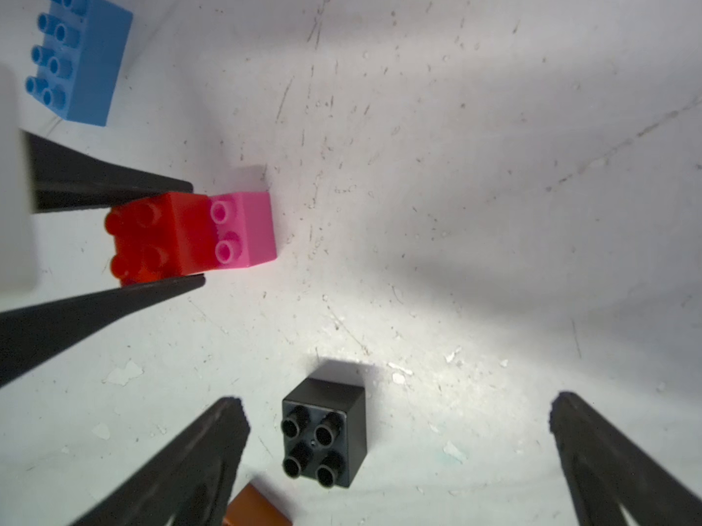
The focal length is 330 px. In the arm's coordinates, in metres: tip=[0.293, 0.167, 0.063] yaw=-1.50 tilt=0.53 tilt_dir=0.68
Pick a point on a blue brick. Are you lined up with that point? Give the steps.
Blue brick: at (78, 50)
Spot straight below the gripper: (432, 347)
Gap right in the image ≈ -0.181 m
Gap up in the image ≈ 0.131 m
Image right, in the arm's axes = (cos(yaw), sin(yaw)) = (cos(-1.50), sin(-1.50)) = (0.071, -0.997)
Image up, in the arm's axes = (-sin(yaw), cos(yaw)) = (0.997, 0.071)
Move = gap right × image right + gap up × image up = -0.181 × (0.071, -0.997) + 0.131 × (0.997, 0.071) = (0.118, 0.190) m
New position = tip + move = (0.293, 0.167) + (0.118, 0.190) = (0.411, 0.357) m
Distance to move = √(0.118² + 0.190²) = 0.224 m
Lined up (within 0.02 m)? 0.224 ≥ 0.02, so no
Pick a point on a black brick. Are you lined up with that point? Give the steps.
Black brick: at (325, 427)
Spot straight below the gripper: (432, 347)
Gap right in the image ≈ -0.037 m
Gap up in the image ≈ -0.026 m
Image right, in the arm's axes = (cos(yaw), sin(yaw)) = (cos(-1.50), sin(-1.50)) = (0.071, -0.997)
Image up, in the arm's axes = (-sin(yaw), cos(yaw)) = (0.997, 0.071)
Move = gap right × image right + gap up × image up = -0.037 × (0.071, -0.997) + (-0.026) × (0.997, 0.071) = (-0.029, 0.035) m
New position = tip + move = (0.293, 0.167) + (-0.029, 0.035) = (0.264, 0.202) m
Distance to move = √((-0.029)² + 0.035²) = 0.045 m
Lined up (within 0.02 m)? 0.045 ≥ 0.02, so no
